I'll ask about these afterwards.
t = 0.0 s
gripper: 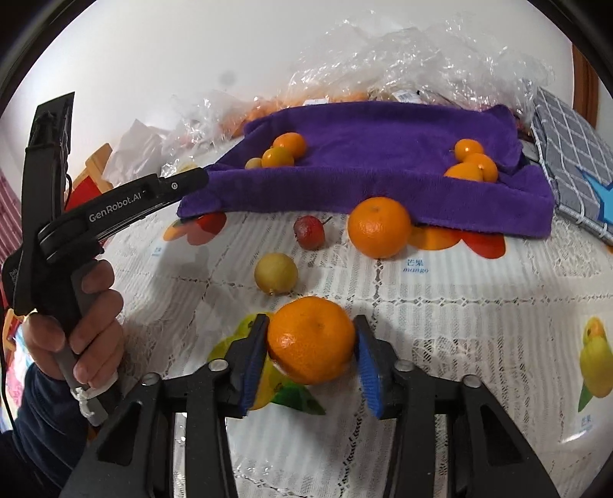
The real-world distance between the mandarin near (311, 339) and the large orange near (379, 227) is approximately eight centimetres.
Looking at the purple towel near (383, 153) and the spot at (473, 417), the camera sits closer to the spot at (473, 417).
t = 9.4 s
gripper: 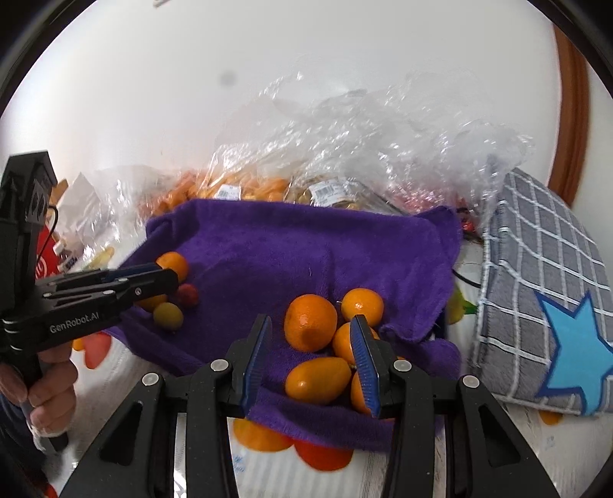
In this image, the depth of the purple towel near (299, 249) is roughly twenty-six centimetres.
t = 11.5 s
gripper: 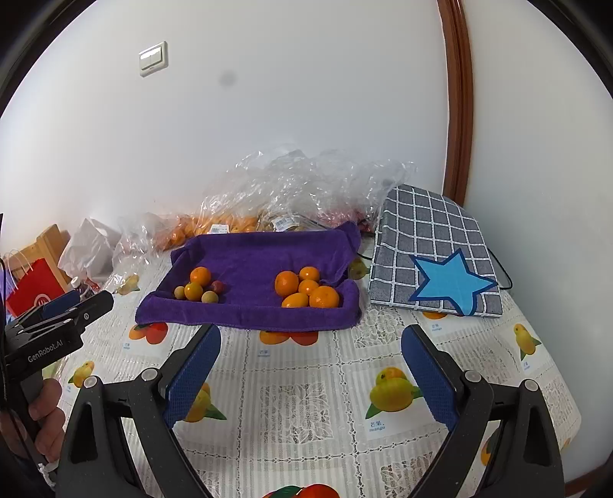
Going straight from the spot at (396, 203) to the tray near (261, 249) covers thirty-one centimetres.
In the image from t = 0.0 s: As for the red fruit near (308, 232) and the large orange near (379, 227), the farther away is the red fruit.
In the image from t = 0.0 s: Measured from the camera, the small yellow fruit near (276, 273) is fourteen centimetres away.
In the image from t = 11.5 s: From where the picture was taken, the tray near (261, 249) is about forty-nine centimetres away.
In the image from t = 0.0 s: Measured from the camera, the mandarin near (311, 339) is nine centimetres away.
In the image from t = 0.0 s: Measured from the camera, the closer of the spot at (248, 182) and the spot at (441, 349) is the spot at (441, 349).
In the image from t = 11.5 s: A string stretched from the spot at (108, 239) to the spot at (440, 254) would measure one hundred two centimetres.
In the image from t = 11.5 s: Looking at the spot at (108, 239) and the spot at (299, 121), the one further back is the spot at (108, 239).
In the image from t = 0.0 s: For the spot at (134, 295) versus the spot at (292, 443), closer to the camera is the spot at (292, 443).
